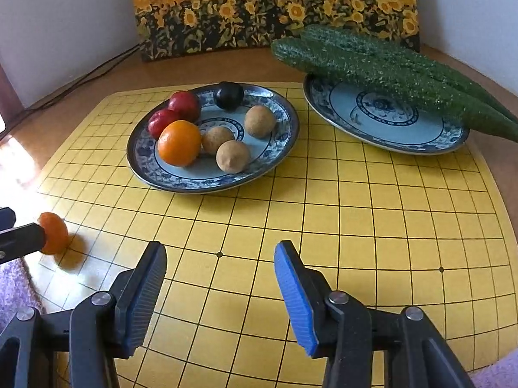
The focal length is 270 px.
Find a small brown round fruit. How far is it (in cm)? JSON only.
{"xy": [232, 154], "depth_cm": 18.0}
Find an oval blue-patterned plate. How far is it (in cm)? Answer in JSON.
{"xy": [200, 177], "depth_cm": 19.8}
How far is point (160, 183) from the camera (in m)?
0.190
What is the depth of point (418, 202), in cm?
14.9
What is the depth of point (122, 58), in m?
0.481
